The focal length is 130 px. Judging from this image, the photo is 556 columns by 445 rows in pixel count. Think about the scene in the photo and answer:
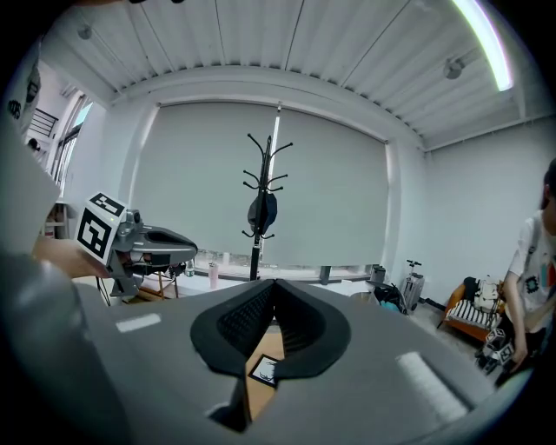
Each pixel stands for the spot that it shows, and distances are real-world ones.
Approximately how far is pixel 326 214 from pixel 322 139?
0.92 m

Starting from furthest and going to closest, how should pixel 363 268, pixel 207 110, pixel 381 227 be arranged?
pixel 363 268 > pixel 381 227 > pixel 207 110

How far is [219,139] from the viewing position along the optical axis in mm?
1262

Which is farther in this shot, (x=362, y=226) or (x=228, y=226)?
(x=362, y=226)

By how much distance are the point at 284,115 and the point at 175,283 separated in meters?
2.20

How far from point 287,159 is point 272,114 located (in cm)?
62.5

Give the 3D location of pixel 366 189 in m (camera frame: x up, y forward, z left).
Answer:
(0.375, 1.519, -1.159)

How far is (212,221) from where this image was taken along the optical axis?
1274mm

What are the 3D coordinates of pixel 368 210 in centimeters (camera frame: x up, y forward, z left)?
(8.9, 152.9, -119.6)

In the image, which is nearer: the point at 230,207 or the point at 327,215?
the point at 230,207

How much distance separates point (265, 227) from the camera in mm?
814

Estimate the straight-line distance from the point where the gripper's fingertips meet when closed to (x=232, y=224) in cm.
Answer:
128.4

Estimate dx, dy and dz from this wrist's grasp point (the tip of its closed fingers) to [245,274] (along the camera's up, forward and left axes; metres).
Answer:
(-0.619, 1.350, 0.381)

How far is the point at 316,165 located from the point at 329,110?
2.567 ft

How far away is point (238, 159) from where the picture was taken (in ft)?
4.26

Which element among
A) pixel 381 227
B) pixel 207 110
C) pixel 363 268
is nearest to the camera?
pixel 207 110

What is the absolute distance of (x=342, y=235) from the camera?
4.848 feet

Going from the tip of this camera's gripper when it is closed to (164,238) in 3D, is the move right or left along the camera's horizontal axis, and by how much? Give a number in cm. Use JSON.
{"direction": "left", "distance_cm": 19.1}

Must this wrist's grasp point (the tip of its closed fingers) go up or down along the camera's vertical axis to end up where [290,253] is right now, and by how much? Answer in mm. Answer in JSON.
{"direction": "down", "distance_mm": 337}

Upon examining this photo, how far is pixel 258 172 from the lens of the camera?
1.33 meters

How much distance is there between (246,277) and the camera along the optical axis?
1.40m

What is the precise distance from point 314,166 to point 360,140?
900 millimetres

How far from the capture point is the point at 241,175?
1.31m

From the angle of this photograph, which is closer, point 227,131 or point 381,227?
point 227,131

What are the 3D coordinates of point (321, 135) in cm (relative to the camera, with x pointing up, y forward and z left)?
(101.8, 142.1, -53.9)

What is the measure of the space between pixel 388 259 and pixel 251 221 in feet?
6.30

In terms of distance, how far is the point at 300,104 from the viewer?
4.209ft
